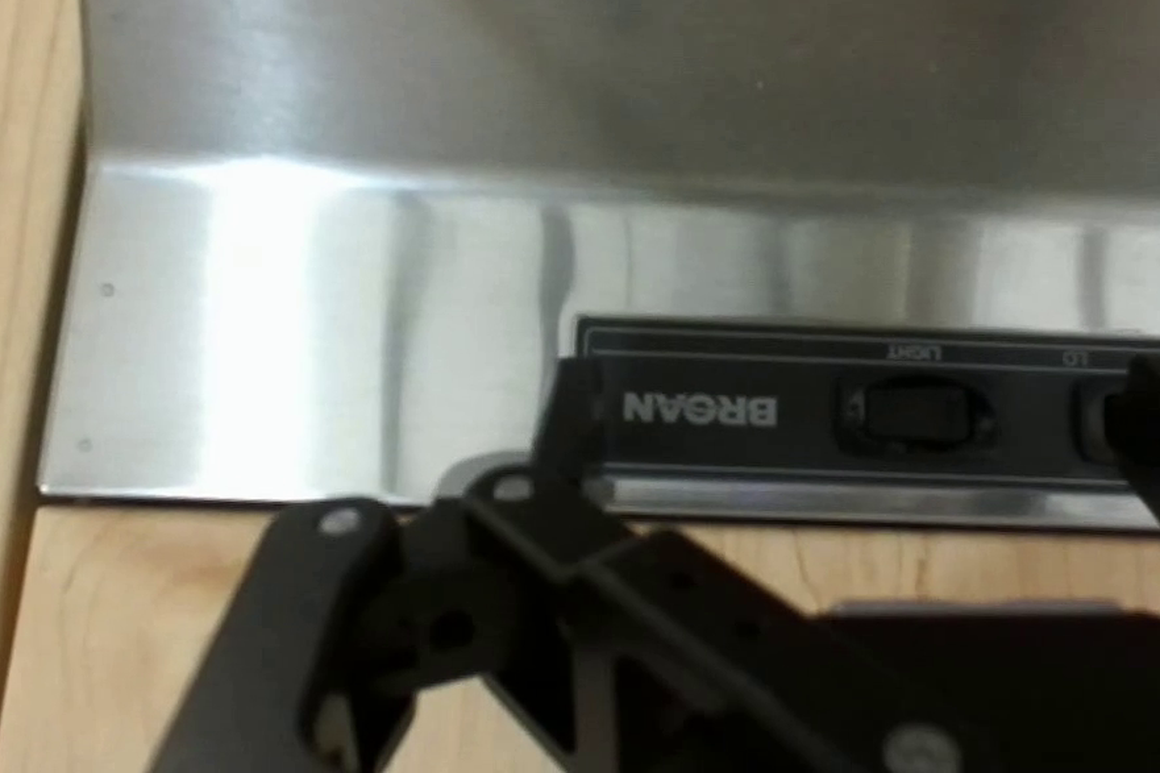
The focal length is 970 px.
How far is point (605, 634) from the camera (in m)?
0.091
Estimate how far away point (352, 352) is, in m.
0.184
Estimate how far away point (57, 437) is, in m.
0.178
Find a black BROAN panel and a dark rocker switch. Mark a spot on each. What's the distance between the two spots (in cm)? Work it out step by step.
Black BROAN panel: pixel (703, 457), depth ~ 18.2 cm
Dark rocker switch: pixel (919, 414), depth ~ 18.4 cm
Offset across the image ~ 4.2 cm
Depth offset = 18.4 - 18.2 = 0.2 cm
Distance = sqrt(offset across the image**2 + depth offset**2) = sqrt(4.2**2 + 0.2**2) = 4.2 cm
